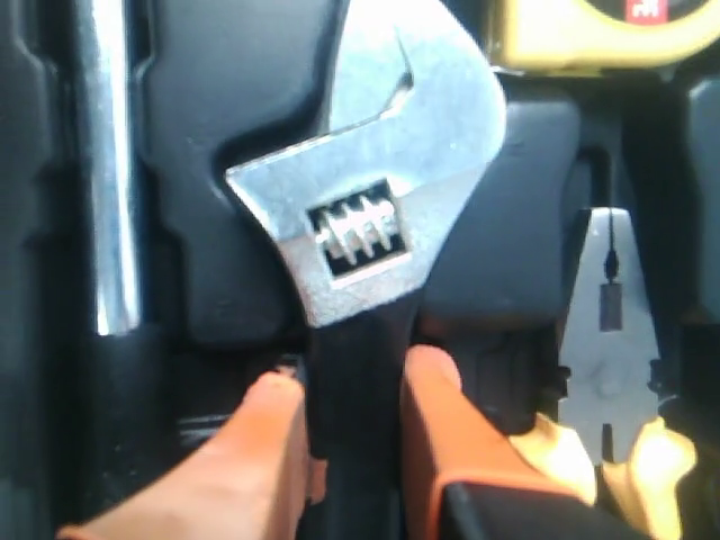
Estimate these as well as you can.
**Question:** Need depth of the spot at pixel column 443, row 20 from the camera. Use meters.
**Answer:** I'd say 0.106 m.

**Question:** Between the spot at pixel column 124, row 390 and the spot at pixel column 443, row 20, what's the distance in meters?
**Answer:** Around 0.098 m, point to point.

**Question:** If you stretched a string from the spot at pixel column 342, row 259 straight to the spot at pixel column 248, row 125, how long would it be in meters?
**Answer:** Close to 0.033 m.

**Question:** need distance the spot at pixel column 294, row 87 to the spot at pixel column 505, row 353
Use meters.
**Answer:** Estimated: 0.074 m.

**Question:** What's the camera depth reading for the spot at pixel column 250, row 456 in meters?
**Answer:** Somewhere near 0.077 m.

